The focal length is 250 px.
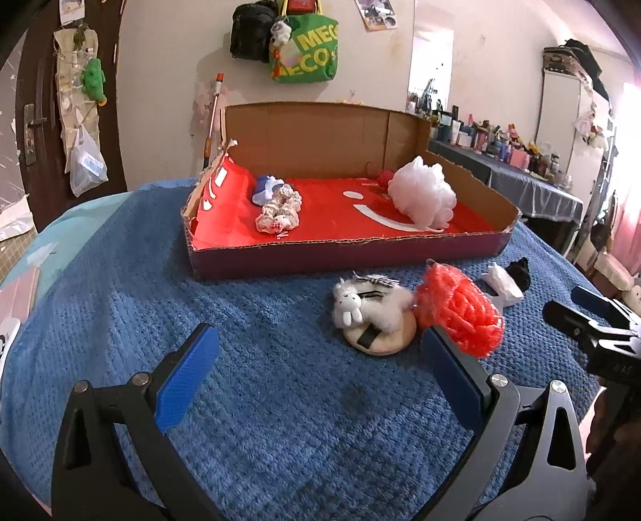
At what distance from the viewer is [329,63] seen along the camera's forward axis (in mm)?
929

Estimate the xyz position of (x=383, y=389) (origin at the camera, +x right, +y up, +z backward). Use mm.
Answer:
(41, -83, -134)

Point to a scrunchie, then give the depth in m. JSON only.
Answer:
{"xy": [281, 211], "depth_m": 0.273}

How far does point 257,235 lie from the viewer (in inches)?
10.26

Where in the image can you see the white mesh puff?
(423, 192)

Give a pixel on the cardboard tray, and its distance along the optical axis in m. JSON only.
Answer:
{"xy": [349, 255], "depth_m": 0.205}

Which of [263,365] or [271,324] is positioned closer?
[263,365]

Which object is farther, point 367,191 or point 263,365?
point 367,191

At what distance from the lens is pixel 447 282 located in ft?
0.496

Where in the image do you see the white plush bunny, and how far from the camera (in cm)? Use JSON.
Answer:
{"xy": [371, 307], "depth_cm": 16.2}

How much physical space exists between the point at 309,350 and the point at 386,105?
144.3cm

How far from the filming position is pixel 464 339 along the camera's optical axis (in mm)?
129

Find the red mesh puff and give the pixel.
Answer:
(459, 315)

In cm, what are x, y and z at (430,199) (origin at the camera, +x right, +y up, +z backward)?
(13.8, 6.8, -27.5)

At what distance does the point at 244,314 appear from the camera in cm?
17.5

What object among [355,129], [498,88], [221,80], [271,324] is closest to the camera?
[271,324]

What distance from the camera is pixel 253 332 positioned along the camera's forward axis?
6.45 inches

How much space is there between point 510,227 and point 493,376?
25.2 cm

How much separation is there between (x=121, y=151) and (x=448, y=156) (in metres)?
1.881

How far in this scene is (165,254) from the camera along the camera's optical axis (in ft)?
0.740

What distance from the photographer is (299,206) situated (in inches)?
12.03

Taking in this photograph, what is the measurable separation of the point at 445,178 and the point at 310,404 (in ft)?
1.259
